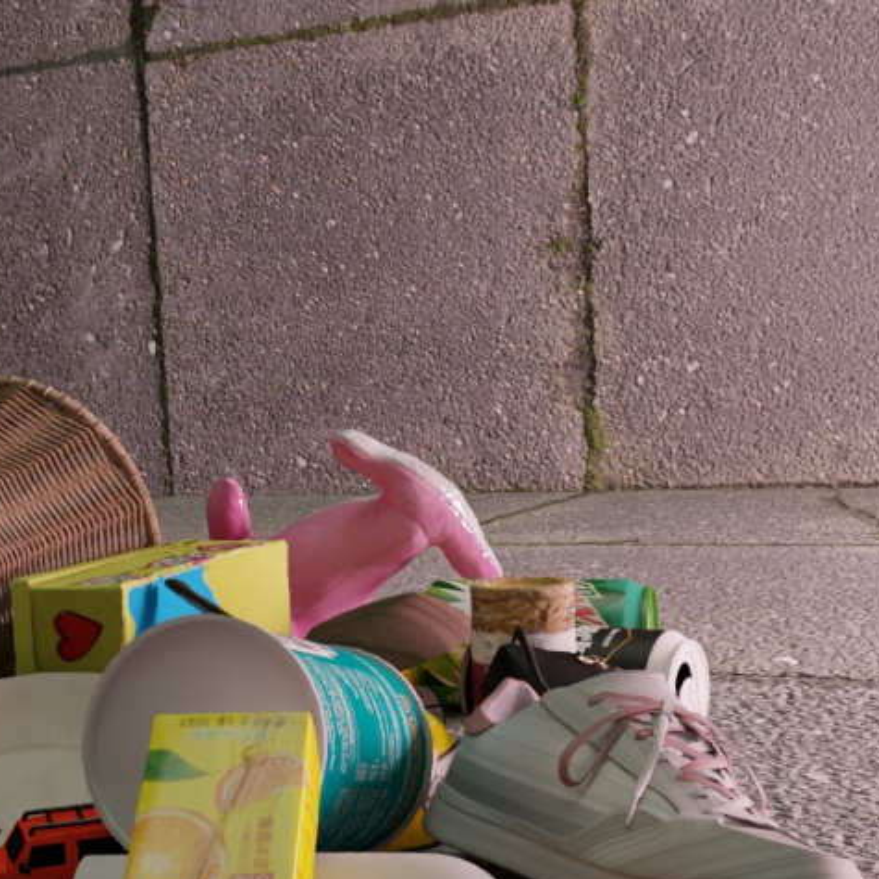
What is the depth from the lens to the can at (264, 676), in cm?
70.4
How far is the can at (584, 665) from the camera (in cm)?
96.2
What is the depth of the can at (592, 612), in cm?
108.1
